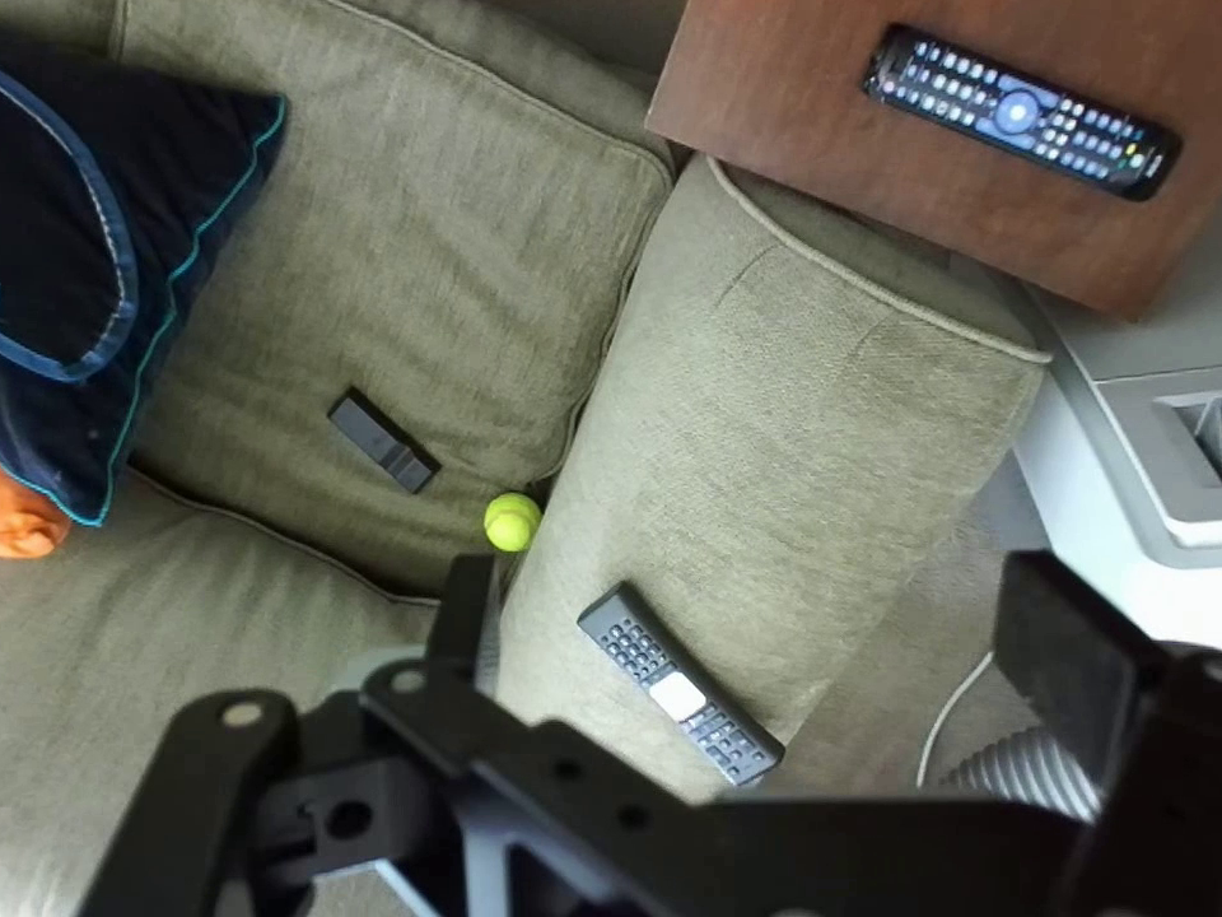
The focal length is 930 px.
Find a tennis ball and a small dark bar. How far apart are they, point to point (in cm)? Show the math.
Tennis ball: at (511, 521), depth: about 96.6 cm
Small dark bar: at (382, 438), depth: about 95.4 cm
Gap across the image: about 15.6 cm
Depth gap = 96.6 - 95.4 = 1.2 cm
Distance = sqrt(gap across the image^2 + depth gap^2) = sqrt(15.6^2 + 1.2^2) = 15.6 cm
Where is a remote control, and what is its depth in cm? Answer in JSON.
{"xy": [679, 688], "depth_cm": 71.4}
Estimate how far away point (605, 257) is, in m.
0.899
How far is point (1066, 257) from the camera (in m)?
0.681
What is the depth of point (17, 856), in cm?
73.3
